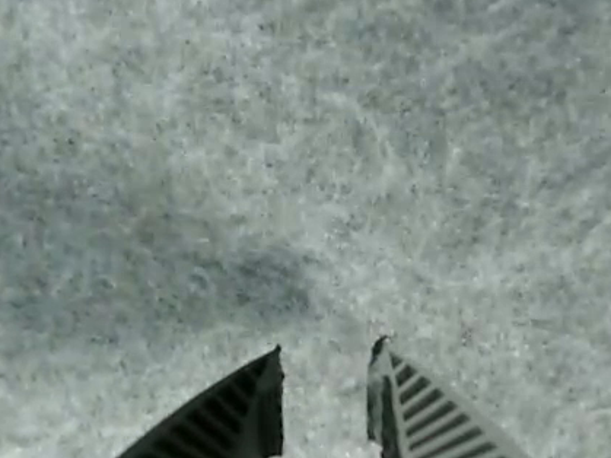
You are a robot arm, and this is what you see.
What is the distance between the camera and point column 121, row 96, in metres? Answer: 0.140 metres
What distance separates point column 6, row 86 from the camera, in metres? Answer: 0.142 metres
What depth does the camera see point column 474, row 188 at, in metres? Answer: 0.137 metres
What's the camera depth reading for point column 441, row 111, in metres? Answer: 0.135 metres
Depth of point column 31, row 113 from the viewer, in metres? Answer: 0.143 metres
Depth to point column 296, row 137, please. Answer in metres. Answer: 0.138 metres
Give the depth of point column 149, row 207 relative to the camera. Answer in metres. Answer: 0.144 metres
